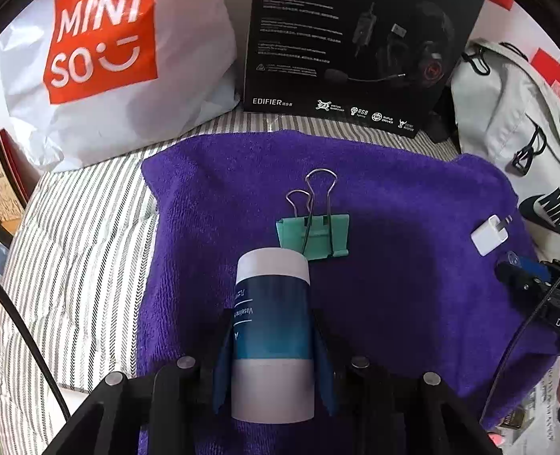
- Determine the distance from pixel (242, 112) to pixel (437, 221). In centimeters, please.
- 21.5 cm
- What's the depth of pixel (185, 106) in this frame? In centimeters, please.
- 17.6 cm
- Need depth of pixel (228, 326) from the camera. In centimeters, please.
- 9.4 cm
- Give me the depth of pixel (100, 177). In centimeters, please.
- 17.1 cm
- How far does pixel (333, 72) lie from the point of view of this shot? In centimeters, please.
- 19.8 cm
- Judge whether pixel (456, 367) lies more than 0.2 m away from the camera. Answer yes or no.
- No
